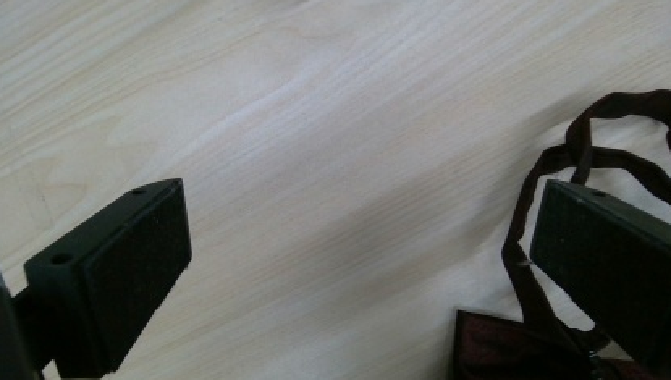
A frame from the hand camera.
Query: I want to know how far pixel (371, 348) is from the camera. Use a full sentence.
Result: The distance from the camera to pixel (371, 348) is 0.146 m.
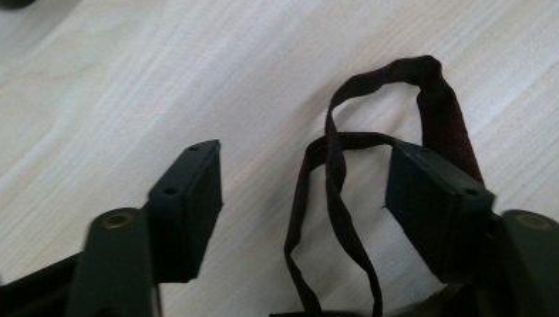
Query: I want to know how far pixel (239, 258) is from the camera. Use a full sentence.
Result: The distance from the camera to pixel (239, 258) is 0.127 m.
